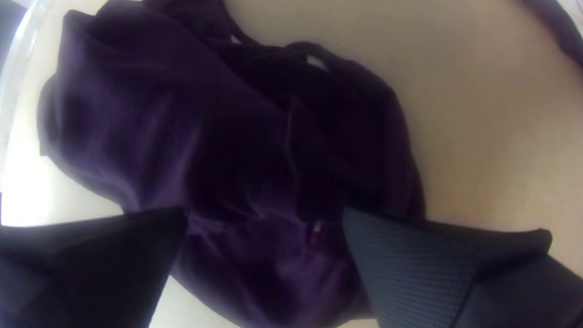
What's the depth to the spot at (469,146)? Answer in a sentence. The distance between the lens and the spot at (469,146) is 6 in.
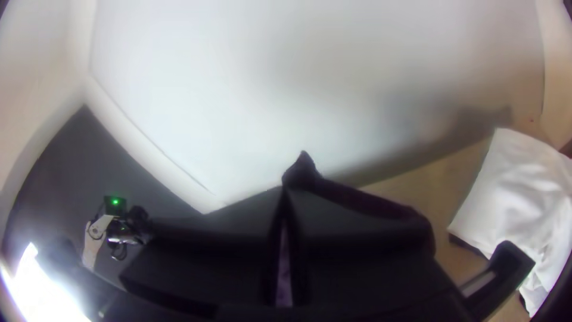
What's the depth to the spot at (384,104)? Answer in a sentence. The distance between the lens and the spot at (384,104) is 21 in.
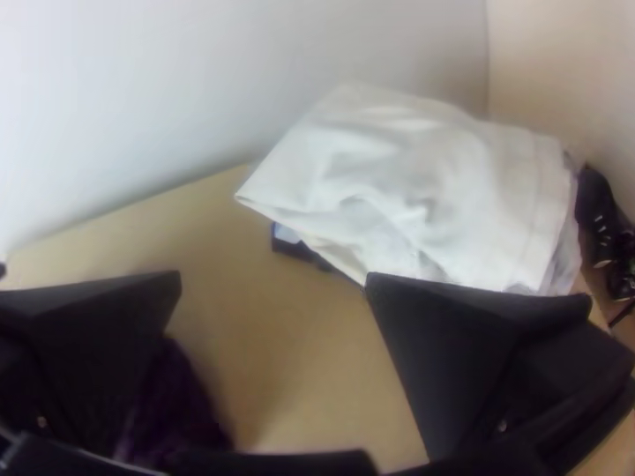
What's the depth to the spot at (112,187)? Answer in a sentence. The distance between the lens and the spot at (112,187) is 26 in.
